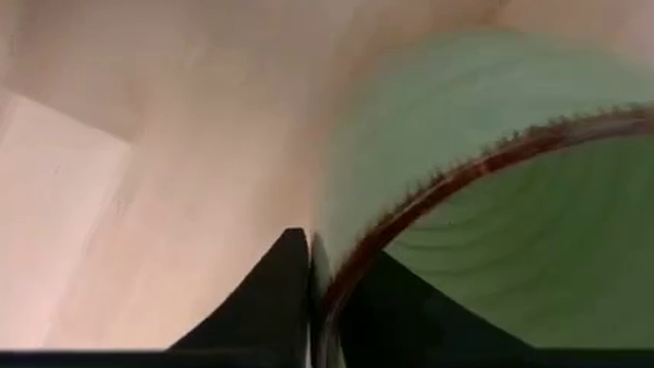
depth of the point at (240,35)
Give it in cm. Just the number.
15.6
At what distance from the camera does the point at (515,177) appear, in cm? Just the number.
15.6
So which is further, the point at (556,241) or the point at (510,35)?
point at (510,35)
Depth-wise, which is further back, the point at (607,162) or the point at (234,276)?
point at (234,276)
